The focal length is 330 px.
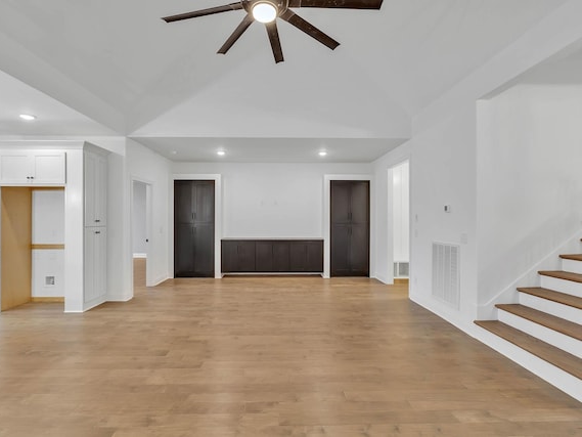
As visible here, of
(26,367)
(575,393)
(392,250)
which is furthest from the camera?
(392,250)

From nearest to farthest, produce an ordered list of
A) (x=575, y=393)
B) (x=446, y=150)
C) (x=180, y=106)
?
1. (x=575, y=393)
2. (x=446, y=150)
3. (x=180, y=106)

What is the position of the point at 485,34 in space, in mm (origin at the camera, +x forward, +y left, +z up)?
(3229, -1885, 1787)

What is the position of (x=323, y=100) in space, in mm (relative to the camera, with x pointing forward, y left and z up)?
(5217, -514, 1855)

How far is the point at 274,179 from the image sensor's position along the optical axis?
7832mm

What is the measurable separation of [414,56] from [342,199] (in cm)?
395

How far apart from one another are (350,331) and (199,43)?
4.13m

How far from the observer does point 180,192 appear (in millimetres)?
7476

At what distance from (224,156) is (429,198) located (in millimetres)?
4112

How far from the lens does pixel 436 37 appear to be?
3618 millimetres

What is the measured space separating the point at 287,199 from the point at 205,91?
11.1ft

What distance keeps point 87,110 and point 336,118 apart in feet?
11.7

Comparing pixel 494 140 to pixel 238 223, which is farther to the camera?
pixel 238 223

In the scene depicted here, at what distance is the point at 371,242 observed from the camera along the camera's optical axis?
25.1ft

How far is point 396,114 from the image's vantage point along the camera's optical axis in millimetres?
5407

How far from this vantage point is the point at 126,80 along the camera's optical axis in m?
4.42

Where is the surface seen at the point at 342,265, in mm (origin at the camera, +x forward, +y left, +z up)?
(7697, -1186, -1096)

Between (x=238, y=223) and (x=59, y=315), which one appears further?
(x=238, y=223)

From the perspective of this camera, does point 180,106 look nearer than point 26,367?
No

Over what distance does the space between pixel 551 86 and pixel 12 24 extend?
551 centimetres

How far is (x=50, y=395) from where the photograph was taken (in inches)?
99.7

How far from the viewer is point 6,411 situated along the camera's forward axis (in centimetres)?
232

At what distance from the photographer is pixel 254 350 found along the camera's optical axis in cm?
341
